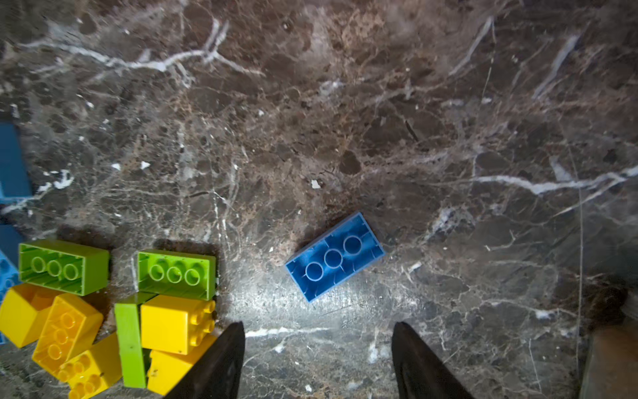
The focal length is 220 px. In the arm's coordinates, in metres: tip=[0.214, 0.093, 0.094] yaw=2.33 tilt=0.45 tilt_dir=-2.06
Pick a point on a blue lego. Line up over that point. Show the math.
Blue lego: pixel (346, 248)
Spot straight below the gripper: (328, 276)
Gap right in the image ≈ 0.013 m
Gap up in the image ≈ 0.019 m
Image right, in the arm's axes = (cos(yaw), sin(yaw)) = (cos(2.33), sin(2.33)) = (-0.688, 0.725)
Image up, in the arm's axes = (-sin(yaw), cos(yaw)) = (-0.725, -0.688)
Move = gap right × image right + gap up × image up = 0.013 × (-0.688, 0.725) + 0.019 × (-0.725, -0.688) = (-0.023, -0.004) m
Target = tip + move = (0.214, 0.093) + (-0.023, -0.004) = (0.191, 0.089) m
Length of the move = √((-0.023)² + (-0.004)²) = 0.023 m
Lined up to begin with (within 0.02 m)? 0.023 ≥ 0.02, so no
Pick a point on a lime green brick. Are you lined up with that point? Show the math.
Lime green brick: pixel (65, 266)
Spot straight below the gripper: (328, 276)
Gap right in the image ≈ -0.220 m
Gap up in the image ≈ 0.001 m
Image right, in the arm's axes = (cos(yaw), sin(yaw)) = (cos(2.33), sin(2.33)) = (-0.688, 0.725)
Image up, in the arm's axes = (-sin(yaw), cos(yaw)) = (-0.725, -0.688)
Move = gap right × image right + gap up × image up = -0.220 × (-0.688, 0.725) + 0.001 × (-0.725, -0.688) = (0.151, -0.160) m
Target = tip + move = (0.214, 0.093) + (0.151, -0.160) = (0.365, -0.067) m
Length of the move = √(0.151² + (-0.160)²) = 0.220 m
Lined up (within 0.02 m)? 0.220 ≥ 0.02, so no
